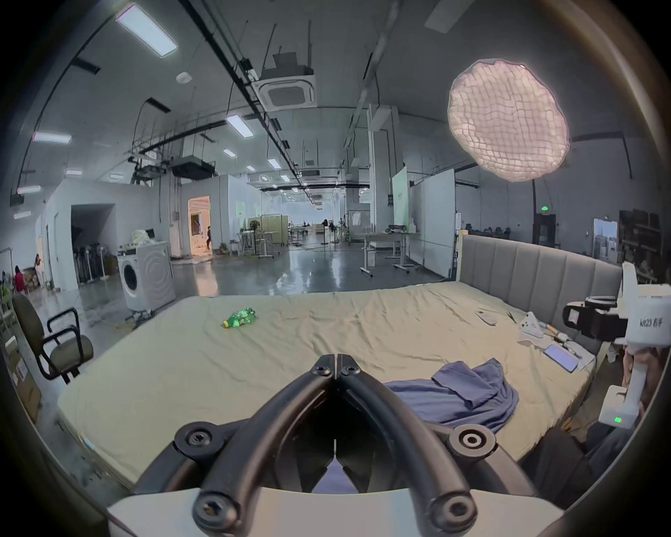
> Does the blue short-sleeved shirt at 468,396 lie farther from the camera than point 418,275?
nope
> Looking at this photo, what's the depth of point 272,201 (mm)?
7189 mm
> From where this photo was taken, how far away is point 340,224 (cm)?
733.7 cm
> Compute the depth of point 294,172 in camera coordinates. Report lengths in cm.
709.0 cm
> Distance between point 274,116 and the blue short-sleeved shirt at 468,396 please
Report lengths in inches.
321.0 in
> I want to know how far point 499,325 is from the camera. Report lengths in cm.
67.6 cm
